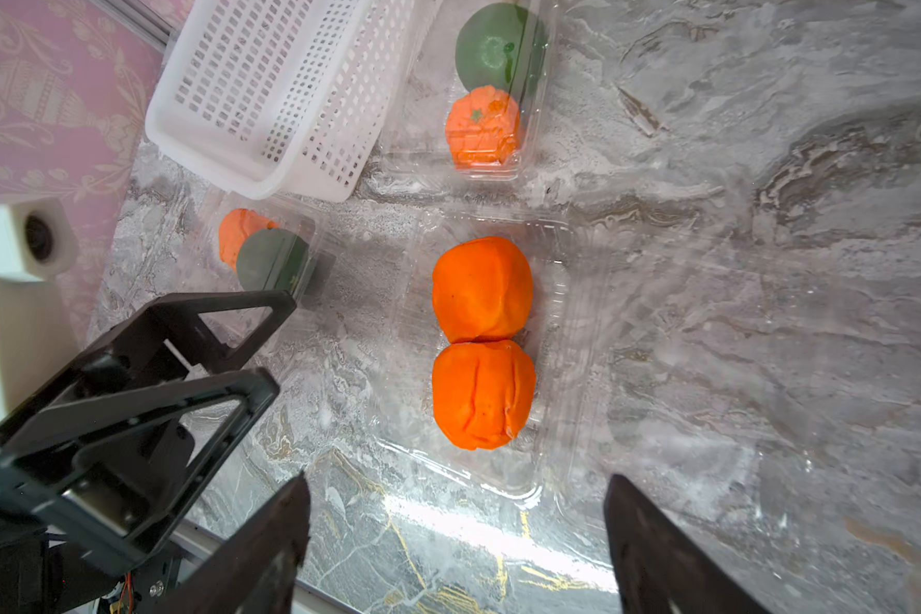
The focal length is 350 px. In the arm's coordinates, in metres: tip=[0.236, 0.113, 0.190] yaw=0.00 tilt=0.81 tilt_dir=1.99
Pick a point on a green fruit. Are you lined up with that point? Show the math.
Green fruit: at (271, 258)
Going straight down, the gripper lands at: (551, 435)
Offset right in the picture ≈ -0.222 m
Offset up in the picture ≈ 0.135 m
Picture right, in the arm's axes = (cos(yaw), sin(yaw)) = (cos(0.00), sin(0.00)) = (1.000, 0.000)
Picture up, in the arm's axes = (-sin(yaw), cos(yaw)) = (0.000, 1.000)
Move = offset right * picture right + offset up * picture up = -0.222 * (1.000, 0.000) + 0.135 * (0.000, 1.000) = (-0.222, 0.135) m
Goal = tip + move = (0.236, 0.113) + (-0.222, 0.135) = (0.014, 0.248) m
Distance to move = sqrt((-0.222)^2 + 0.135^2) = 0.260 m
Lined up (within 0.02 m)? 0.260 >= 0.02, so no
